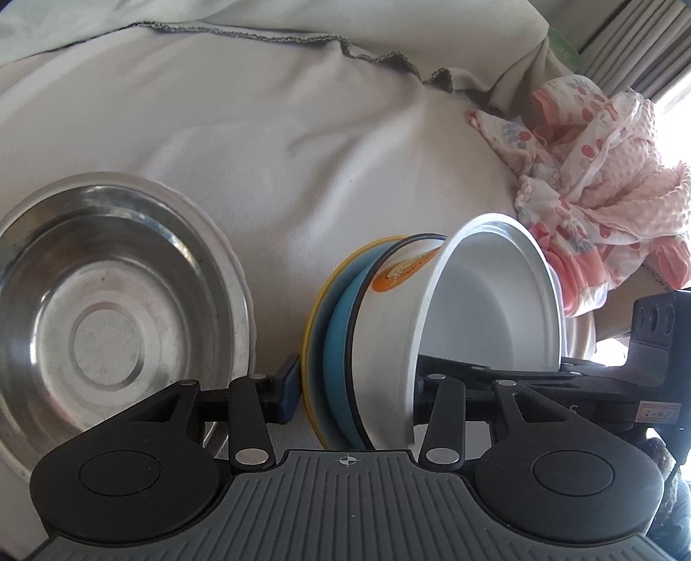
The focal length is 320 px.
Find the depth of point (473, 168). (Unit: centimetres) The depth is 40.8 centimetres.
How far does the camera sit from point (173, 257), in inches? Depth: 6.4 inches.
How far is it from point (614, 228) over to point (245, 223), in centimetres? My estimate is 50.4 centimetres.
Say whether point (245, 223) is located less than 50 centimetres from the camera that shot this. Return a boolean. true
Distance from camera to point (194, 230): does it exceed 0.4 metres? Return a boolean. false
